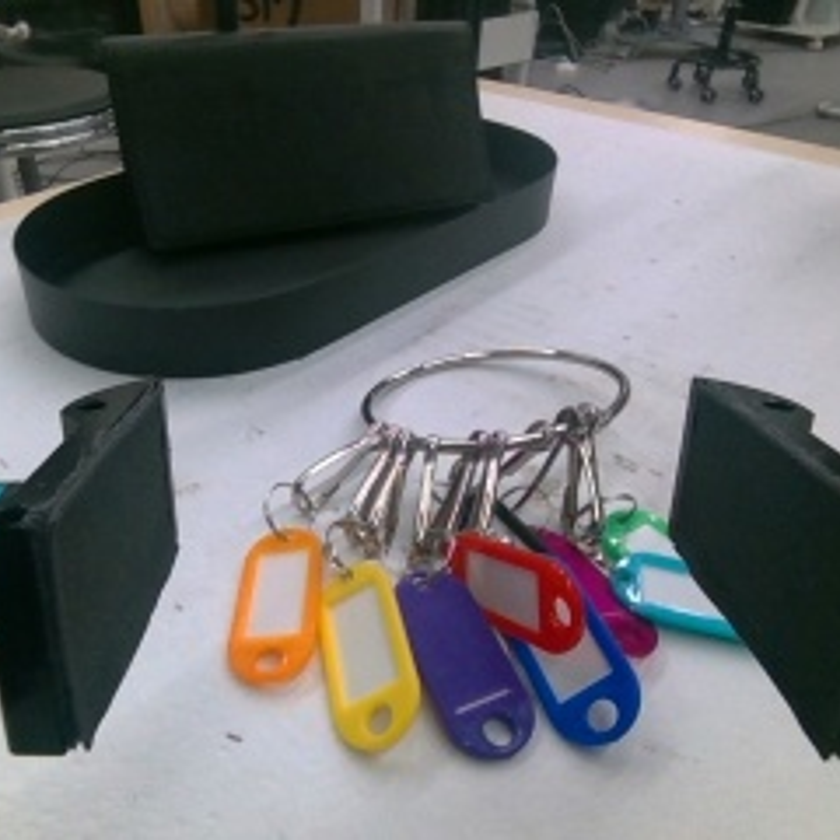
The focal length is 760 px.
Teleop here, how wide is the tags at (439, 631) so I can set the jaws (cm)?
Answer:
roughly 2.0 cm
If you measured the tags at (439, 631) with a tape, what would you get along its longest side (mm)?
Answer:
roughly 48 mm
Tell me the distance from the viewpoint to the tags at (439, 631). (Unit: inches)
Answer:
roughly 7.2 in
